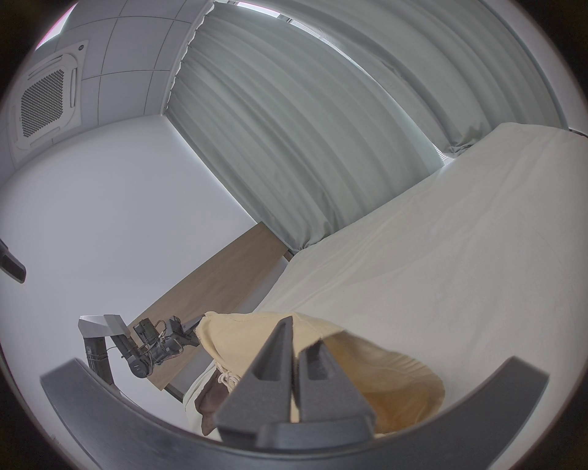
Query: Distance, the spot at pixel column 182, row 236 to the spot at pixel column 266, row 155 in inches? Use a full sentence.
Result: From the spot at pixel column 182, row 236 to the spot at pixel column 266, row 155 it is 37.2 in.
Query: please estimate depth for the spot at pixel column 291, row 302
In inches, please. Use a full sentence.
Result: The image puts the spot at pixel column 291, row 302 at a depth of 29.9 in.
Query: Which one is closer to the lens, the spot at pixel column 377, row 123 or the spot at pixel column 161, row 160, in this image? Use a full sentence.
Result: Of the spot at pixel column 377, row 123 and the spot at pixel column 161, row 160, nearest the camera position is the spot at pixel column 377, row 123.
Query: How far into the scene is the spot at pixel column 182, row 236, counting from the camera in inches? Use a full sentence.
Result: The distance from the camera to the spot at pixel column 182, row 236 comes out to 43.8 in.
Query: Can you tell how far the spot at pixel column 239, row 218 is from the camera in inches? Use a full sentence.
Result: The spot at pixel column 239, row 218 sits 60.2 in from the camera.
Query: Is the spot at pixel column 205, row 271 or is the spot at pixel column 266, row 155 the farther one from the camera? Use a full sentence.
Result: Looking at the spot at pixel column 205, row 271 and the spot at pixel column 266, row 155, the one further back is the spot at pixel column 266, row 155.
